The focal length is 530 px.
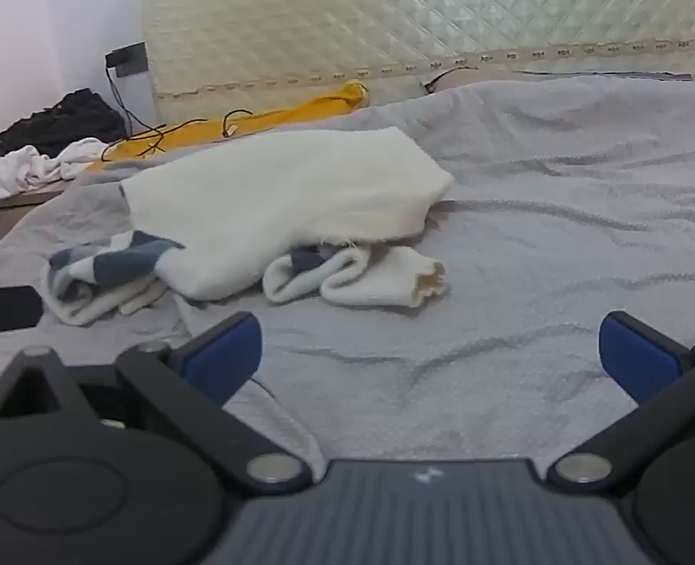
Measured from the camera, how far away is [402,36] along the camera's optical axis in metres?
1.060

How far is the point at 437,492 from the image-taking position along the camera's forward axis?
2.23 inches

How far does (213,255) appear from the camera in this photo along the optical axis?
597mm

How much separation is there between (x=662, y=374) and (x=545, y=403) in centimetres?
26.4

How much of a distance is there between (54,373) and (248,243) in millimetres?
501

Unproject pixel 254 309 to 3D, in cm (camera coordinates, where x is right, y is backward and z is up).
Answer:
(-9.6, -54.3, -2.9)

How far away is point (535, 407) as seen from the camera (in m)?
0.341

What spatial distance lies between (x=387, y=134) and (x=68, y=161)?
920 millimetres

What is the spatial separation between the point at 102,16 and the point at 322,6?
755 mm

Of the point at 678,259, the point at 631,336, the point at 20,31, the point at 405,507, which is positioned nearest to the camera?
the point at 405,507

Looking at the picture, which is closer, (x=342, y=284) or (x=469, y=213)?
(x=342, y=284)

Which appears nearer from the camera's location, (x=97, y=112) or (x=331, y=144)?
(x=331, y=144)

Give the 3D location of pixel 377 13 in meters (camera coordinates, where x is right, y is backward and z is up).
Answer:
(0.053, -1.051, 0.583)

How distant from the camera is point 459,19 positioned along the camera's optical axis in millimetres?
1014

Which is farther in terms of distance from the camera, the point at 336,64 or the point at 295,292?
the point at 336,64

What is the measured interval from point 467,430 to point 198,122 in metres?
1.050

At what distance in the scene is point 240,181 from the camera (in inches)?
27.73

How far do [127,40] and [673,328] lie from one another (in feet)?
4.974

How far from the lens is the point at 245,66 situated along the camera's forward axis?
1.178m

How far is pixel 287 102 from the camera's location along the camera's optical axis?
118.6cm

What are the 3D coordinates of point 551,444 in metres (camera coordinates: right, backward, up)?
(0.124, -0.307, -0.106)

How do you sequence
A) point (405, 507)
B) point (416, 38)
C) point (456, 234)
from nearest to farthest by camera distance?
1. point (405, 507)
2. point (456, 234)
3. point (416, 38)

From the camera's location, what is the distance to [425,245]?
60.0 centimetres
